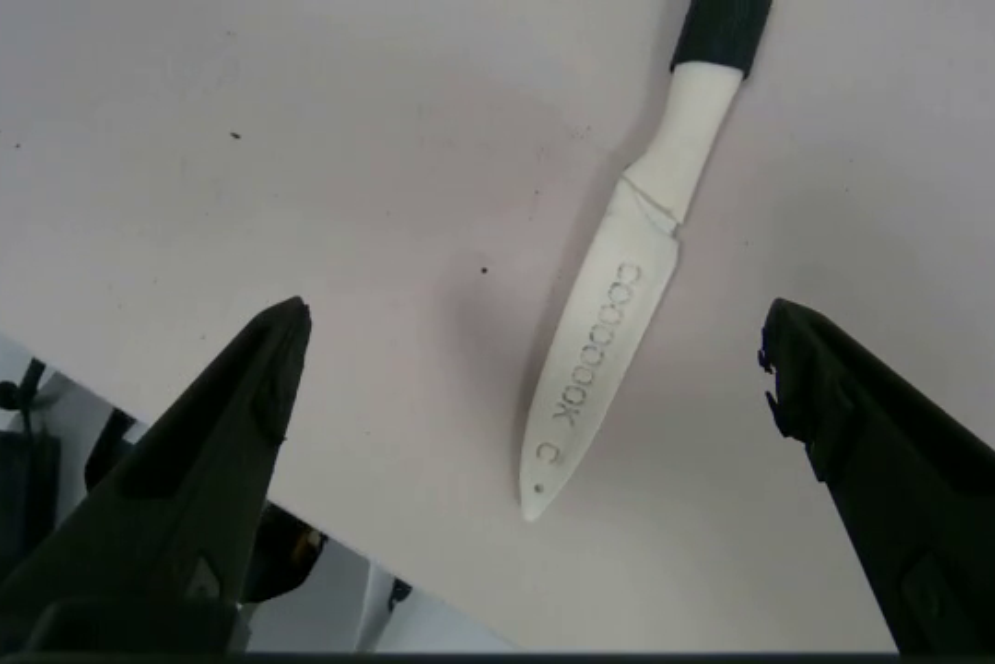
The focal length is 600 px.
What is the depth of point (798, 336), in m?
0.109
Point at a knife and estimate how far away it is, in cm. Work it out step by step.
Location: (605, 351)
Endpoints: (594, 237), (676, 272)
Size in pixels = √((676 − 594)² + (272 − 237)²) = 89 px
Physical size ≈ 2.7 cm
Depth = focal length × physical size / size in pixels = 600 × 2.7 / 89 = 18.2 cm
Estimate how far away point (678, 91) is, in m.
0.174
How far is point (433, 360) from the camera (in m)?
0.186
